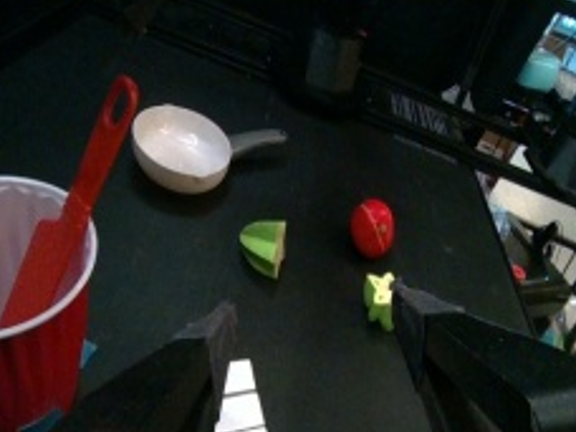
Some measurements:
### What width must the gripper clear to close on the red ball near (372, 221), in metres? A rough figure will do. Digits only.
0.05

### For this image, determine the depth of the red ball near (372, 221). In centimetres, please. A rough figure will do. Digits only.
49

